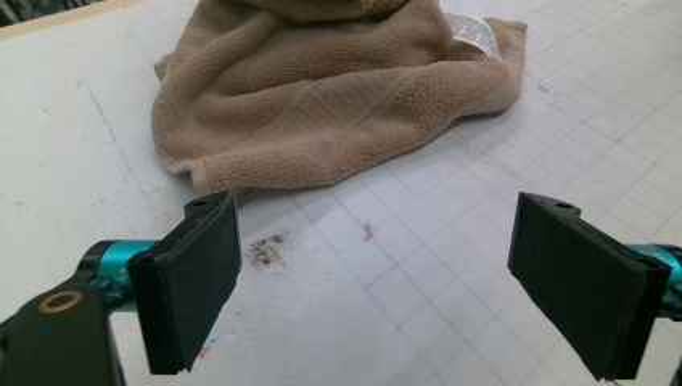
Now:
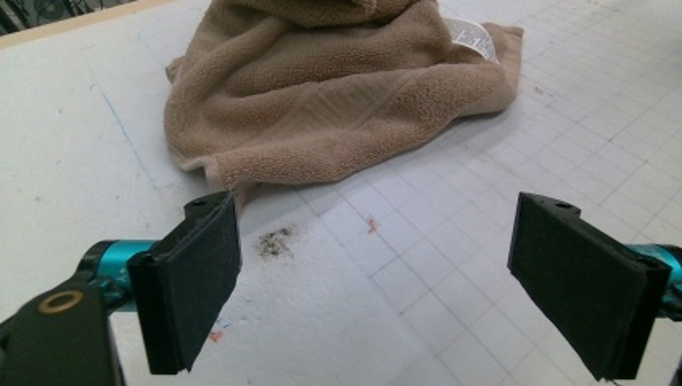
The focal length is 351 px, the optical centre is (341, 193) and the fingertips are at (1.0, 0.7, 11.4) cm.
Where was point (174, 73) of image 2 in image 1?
[163, 70]
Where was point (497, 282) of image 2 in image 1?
[500, 293]
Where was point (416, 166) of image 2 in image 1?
[415, 169]
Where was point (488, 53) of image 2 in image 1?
[490, 50]
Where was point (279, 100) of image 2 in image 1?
[272, 99]
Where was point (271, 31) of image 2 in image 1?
[263, 27]
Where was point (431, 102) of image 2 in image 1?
[431, 101]
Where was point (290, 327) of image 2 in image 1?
[281, 341]
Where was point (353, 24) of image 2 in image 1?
[349, 20]
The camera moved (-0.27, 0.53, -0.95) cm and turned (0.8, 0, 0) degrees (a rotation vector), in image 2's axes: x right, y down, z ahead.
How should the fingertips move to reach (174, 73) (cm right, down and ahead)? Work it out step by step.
Match in image 1: (163, 70)
Lens distortion: small
Corrected for the turn = (163, 70) rotated by (-0.8, 0, 0) degrees = (164, 75)
Parallax in x = 164 - 174 = -10 px
Pixels from centre = 164 - 341 = -177 px
Depth = (focal length × move right - pixels from centre × move ahead) / parallax = (351 × (-0.27) - (-177) × (-0.95)) / (-10) = (-94.77 - 168.15) / (-10) = -262.92 / (-10) = 26.3 cm
Right of the camera = (x - centre x) × depth / focal length = (174 - 341) × 26.3 / 351 = -12.5 cm
Down from the camera = (y - centre y) × depth / focal length = (73 - 193) × 26.3 / 351 = -9.0 cm
Offset = (right, down, depth) - fingertips = (-12.5, -9.0, 26.3) - (1.0, 0.7, 11.4) = (-13.5, -9.7, 14.9) cm
Between the fingers? no
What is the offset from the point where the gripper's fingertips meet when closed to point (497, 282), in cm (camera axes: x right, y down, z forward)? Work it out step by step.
Match in image 1: (500, 293)
Lens distortion: small
Corrected for the turn = (500, 293) rotated by (-0.8, 0, 0) degrees = (501, 298)
Parallax in y = 298 - 282 = 16 px
Pixels from centre = 298 - 193 = 105 px
Depth = (focal length × move down - pixels from centre × move ahead) / parallax = (351 × 0.53 - 105 × (-0.95)) / 16 = (186.03 - (-99.75)) / 16 = 285.78 / 16 = 17.9 cm
Right of the camera ≈ 8.1 cm
Down from the camera ≈ 4.6 cm
Offset = (right, down, depth) - fingertips = (8.1, 4.6, 17.9) - (1.0, 0.7, 11.4) = (7.1, 3.9, 6.5) cm
Between the fingers? no
